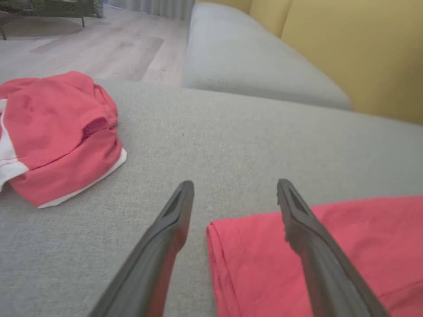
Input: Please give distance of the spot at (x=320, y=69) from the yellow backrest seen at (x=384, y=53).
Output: 0.318 m.
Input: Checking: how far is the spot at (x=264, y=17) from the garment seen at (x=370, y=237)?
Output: 2.028 m.
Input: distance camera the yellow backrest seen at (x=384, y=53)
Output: 0.594 m.
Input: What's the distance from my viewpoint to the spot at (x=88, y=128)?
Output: 0.213 m.
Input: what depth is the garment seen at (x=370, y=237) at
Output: 0.194 m.
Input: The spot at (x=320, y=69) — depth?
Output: 0.900 m.
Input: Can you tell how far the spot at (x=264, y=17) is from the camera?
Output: 1.738 m.
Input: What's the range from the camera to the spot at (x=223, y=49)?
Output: 0.754 m.
